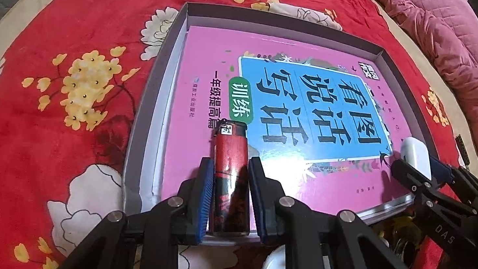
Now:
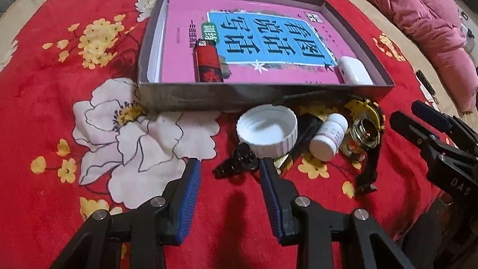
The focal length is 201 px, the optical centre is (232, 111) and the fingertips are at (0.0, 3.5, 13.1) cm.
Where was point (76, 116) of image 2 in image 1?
[52, 219]
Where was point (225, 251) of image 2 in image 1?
out of view
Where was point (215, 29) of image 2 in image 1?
[248, 92]
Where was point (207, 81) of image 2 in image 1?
[226, 211]
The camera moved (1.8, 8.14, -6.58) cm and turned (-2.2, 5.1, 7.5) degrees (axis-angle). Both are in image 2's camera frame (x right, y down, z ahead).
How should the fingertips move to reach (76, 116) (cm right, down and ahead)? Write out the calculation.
Match in image 1: (52, 219)
Lens distortion: too large to triangulate
Depth by eye ~ 13.7 cm
Right of the camera ~ -13.6 cm
Down from the camera ~ 0.4 cm
From the fingertips = (right, down, depth) - fingertips = (-13.6, 0.4, 13.7) - (0.0, 3.5, 13.1) = (-13.6, -3.1, 0.6) cm
Is that point where the fingertips would close? no
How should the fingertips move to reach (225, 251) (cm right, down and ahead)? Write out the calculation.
Match in image 1: out of view, so can't triangulate
Depth by eye ~ 11.7 cm
Right of the camera ~ -0.4 cm
Down from the camera ~ 9.9 cm
From the fingertips = (right, down, depth) - fingertips = (-0.4, 9.9, 11.7) - (0.0, 3.5, 13.1) = (-0.4, 6.4, -1.4) cm
Is that point where the fingertips would close? no
